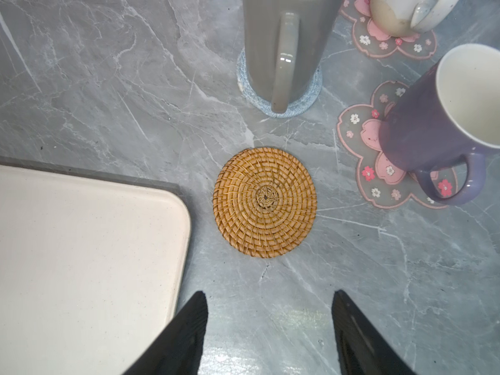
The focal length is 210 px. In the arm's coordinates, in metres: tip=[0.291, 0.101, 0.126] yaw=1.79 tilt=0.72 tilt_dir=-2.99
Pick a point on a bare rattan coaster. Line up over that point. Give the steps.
Bare rattan coaster: pixel (265, 202)
Going straight down, the gripper lands at: (259, 267)
Gap right in the picture ≈ 0.005 m
Gap up in the picture ≈ 0.060 m
Picture right, in the arm's axes = (cos(yaw), sin(yaw)) = (cos(1.79), sin(1.79)) = (-0.217, 0.976)
Picture up, in the arm's axes = (-sin(yaw), cos(yaw)) = (-0.976, -0.217)
Move = gap right × picture right + gap up × picture up = 0.005 × (-0.217, 0.976) + 0.060 × (-0.976, -0.217) = (-0.060, -0.008) m
New position = tip + move = (0.291, 0.101) + (-0.060, -0.008) = (0.231, 0.093) m
Length of the move = √((-0.060)² + (-0.008)²) = 0.061 m
Lined up to begin with (within 0.02 m)? 0.061 ≥ 0.02, so no
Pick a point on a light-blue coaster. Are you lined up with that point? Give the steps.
Light-blue coaster: pixel (301, 107)
Going straight down, the gripper lands at: (259, 267)
Gap right in the picture ≈ 0.047 m
Gap up in the picture ≈ 0.164 m
Picture right, in the arm's axes = (cos(yaw), sin(yaw)) = (cos(1.79), sin(1.79)) = (-0.217, 0.976)
Picture up, in the arm's axes = (-sin(yaw), cos(yaw)) = (-0.976, -0.217)
Move = gap right × picture right + gap up × picture up = 0.047 × (-0.217, 0.976) + 0.164 × (-0.976, -0.217) = (-0.170, 0.010) m
New position = tip + move = (0.291, 0.101) + (-0.170, 0.010) = (0.121, 0.111) m
Length of the move = √((-0.170)² + 0.010²) = 0.170 m
Lined up (within 0.02 m)? 0.170 ≥ 0.02, so no
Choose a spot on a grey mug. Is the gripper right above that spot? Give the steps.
Grey mug: pixel (285, 42)
Going straight down, the gripper lands at: (259, 267)
Gap right in the picture ≈ 0.014 m
Gap up in the picture ≈ 0.143 m
Picture right, in the arm's axes = (cos(yaw), sin(yaw)) = (cos(1.79), sin(1.79)) = (-0.217, 0.976)
Picture up, in the arm's axes = (-sin(yaw), cos(yaw)) = (-0.976, -0.217)
Move = gap right × picture right + gap up × picture up = 0.014 × (-0.217, 0.976) + 0.143 × (-0.976, -0.217) = (-0.143, -0.017) m
New position = tip + move = (0.291, 0.101) + (-0.143, -0.017) = (0.148, 0.084) m
Length of the move = √((-0.143)² + (-0.017)²) = 0.144 m
Lined up (within 0.02 m)? 0.144 ≥ 0.02, so no
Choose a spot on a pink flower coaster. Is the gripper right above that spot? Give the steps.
Pink flower coaster: pixel (359, 130)
Going straight down, the gripper lands at: (259, 267)
Gap right in the picture ≈ 0.118 m
Gap up in the picture ≈ 0.142 m
Picture right, in the arm's axes = (cos(yaw), sin(yaw)) = (cos(1.79), sin(1.79)) = (-0.217, 0.976)
Picture up, in the arm's axes = (-sin(yaw), cos(yaw)) = (-0.976, -0.217)
Move = gap right × picture right + gap up × picture up = 0.118 × (-0.217, 0.976) + 0.142 × (-0.976, -0.217) = (-0.164, 0.084) m
New position = tip + move = (0.291, 0.101) + (-0.164, 0.084) = (0.127, 0.185) m
Length of the move = √((-0.164)² + 0.084²) = 0.184 m
Lined up (within 0.02 m)? 0.184 ≥ 0.02, so no
